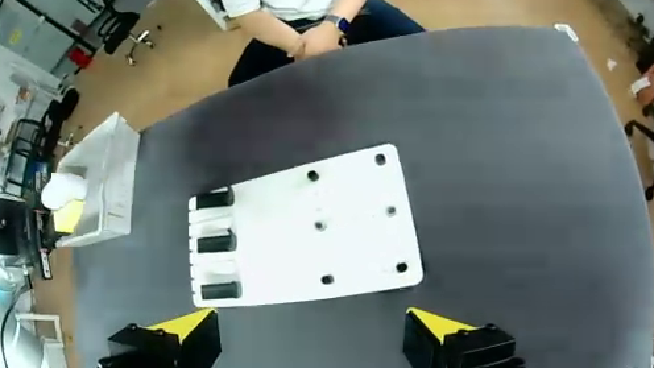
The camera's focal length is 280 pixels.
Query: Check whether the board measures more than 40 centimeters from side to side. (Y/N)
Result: N
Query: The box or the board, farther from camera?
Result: the box
